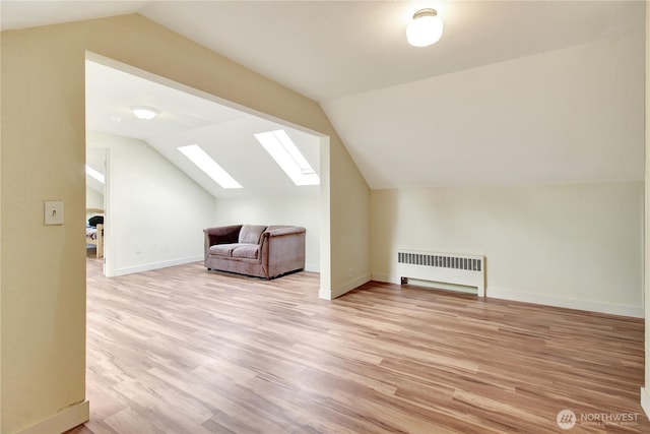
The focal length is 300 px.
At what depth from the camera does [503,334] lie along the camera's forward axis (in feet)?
8.89

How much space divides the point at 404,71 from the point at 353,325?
243cm

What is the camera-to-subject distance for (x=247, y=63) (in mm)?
2564

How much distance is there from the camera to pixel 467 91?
2.86m

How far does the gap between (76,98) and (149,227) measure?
4.50 metres

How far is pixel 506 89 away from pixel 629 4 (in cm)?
94

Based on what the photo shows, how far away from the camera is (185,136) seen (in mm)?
5098

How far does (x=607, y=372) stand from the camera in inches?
82.4

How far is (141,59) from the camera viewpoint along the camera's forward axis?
192 cm

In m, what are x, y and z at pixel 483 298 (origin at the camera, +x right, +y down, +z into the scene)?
(1.99, 1.02, 3.77)

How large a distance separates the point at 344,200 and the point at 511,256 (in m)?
2.16

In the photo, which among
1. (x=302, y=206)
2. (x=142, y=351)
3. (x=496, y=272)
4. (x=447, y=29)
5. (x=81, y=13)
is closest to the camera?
(x=81, y=13)

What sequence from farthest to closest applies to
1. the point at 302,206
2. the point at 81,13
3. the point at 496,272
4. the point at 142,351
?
the point at 302,206 → the point at 496,272 → the point at 142,351 → the point at 81,13

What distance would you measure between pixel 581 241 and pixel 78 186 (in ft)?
14.7

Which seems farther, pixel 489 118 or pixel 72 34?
pixel 489 118

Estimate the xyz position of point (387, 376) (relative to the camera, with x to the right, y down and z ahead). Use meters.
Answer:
(0.43, 1.09, 2.07)

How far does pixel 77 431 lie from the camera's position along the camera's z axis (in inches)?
62.1

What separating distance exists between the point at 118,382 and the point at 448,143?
369cm

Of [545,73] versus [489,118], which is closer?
[545,73]

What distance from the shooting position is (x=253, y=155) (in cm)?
500

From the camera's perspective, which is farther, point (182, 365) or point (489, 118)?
point (489, 118)

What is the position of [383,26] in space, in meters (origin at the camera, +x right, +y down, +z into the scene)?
(0.39, -1.28, 2.03)

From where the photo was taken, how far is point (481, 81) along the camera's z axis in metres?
2.74
